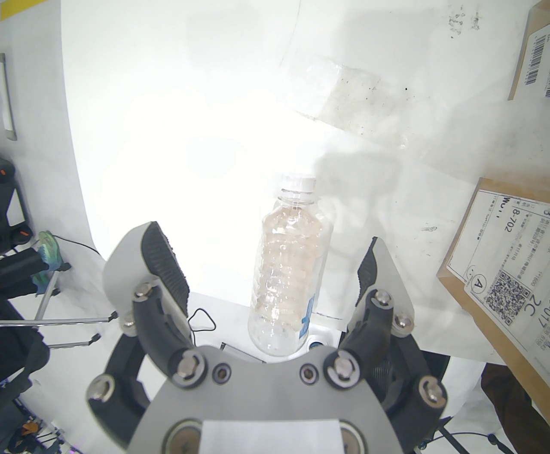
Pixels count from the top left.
lens-to-spot at pixel <429, 137> distance	0.165 m
camera range to the spot at pixel <452, 46>	0.139 m
distance the spot at pixel <429, 137> to the spot at pixel <453, 214>	0.074 m
the spot at pixel <70, 341> behind the spot at pixel <453, 214> (depth)	1.436 m
the spot at pixel <114, 191> distance from the spot at pixel <70, 341>	2.247 m
front-most of the spot at pixel <114, 191>, the spot at pixel <277, 215>	The spot at pixel <277, 215>
the spot at pixel <303, 288> observed depth	0.187 m
